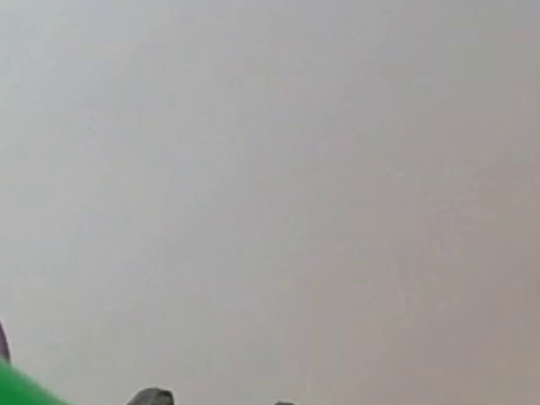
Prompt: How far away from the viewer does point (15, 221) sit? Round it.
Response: 0.66 meters.

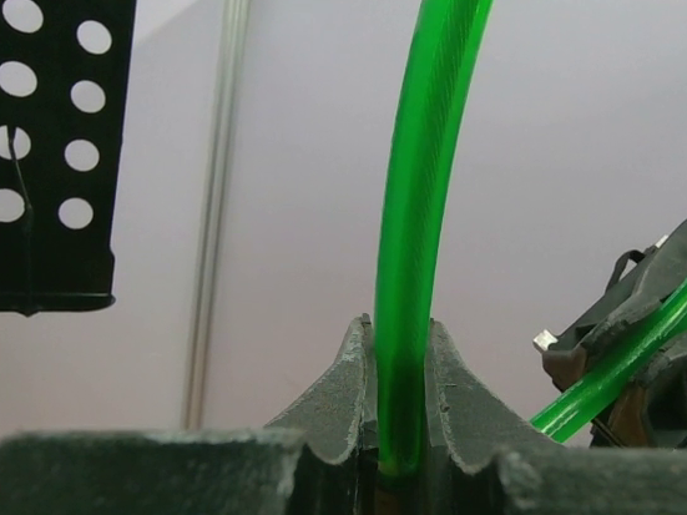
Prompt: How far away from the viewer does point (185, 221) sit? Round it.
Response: 0.97 meters.

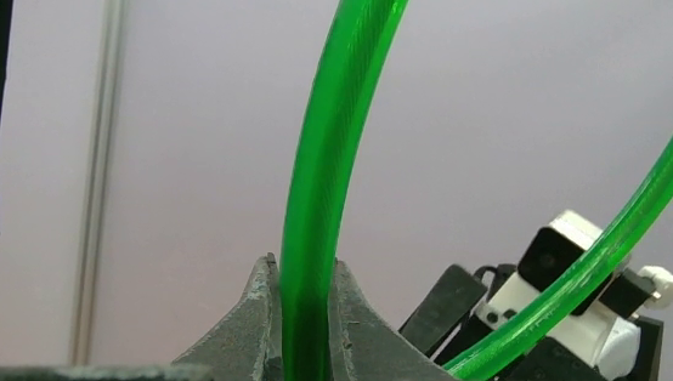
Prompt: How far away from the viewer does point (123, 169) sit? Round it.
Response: 0.95 meters.

